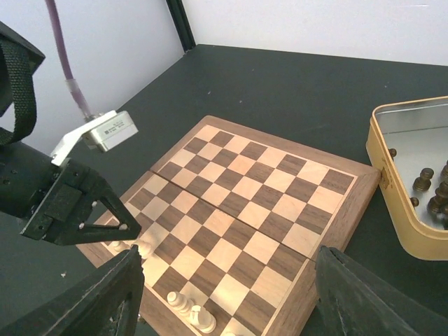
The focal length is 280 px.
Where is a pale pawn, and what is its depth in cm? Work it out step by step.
Pixel: (180, 304)
Edge pixels: (175, 310), (184, 295)
Size in pixels = √((184 - 175)² + (310 - 295)²) = 17 px
Real size ≈ 1.6 cm
Depth = focal length · real size / size in pixels = 280 · 1.6 / 17 = 26.4 cm
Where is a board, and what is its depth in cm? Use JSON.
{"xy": [236, 209], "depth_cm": 33.6}
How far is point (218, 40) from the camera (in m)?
0.745
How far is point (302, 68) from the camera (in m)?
0.554
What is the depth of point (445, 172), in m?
0.315
